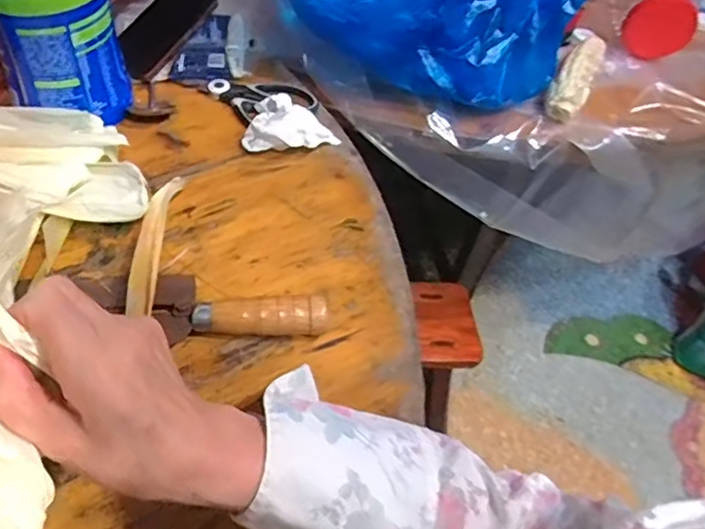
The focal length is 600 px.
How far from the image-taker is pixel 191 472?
29.7 centimetres

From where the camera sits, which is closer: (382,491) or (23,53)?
(382,491)

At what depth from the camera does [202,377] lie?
1.483 ft

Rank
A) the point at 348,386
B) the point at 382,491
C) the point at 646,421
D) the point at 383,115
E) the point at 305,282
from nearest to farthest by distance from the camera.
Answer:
the point at 382,491, the point at 348,386, the point at 305,282, the point at 383,115, the point at 646,421

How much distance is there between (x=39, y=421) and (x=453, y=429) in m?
1.108

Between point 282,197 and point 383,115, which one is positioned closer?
point 282,197

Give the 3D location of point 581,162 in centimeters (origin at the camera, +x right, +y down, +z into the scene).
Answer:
(27.2, -12.5, 74.7)

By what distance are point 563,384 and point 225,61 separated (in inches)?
42.27

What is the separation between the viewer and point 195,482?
299 millimetres

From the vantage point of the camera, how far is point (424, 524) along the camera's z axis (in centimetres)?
35.7

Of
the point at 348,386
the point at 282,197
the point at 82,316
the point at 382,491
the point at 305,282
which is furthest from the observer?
the point at 282,197

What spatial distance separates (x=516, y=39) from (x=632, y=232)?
0.344 m

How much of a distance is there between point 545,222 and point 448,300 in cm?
34.8

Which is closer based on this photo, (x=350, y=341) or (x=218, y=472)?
(x=218, y=472)

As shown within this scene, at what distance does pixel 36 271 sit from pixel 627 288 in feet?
4.663

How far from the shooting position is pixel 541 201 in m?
0.758

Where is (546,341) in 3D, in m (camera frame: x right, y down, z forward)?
(0.437, 0.171, 1.445)

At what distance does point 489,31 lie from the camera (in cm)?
67.4

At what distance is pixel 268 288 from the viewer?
509mm

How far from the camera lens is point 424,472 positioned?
37.2 cm

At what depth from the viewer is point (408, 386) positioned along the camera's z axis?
47.0 centimetres

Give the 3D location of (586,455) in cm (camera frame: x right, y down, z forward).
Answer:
(46.0, 37.7, 129.4)

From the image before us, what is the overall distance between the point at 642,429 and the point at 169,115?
1.188 metres
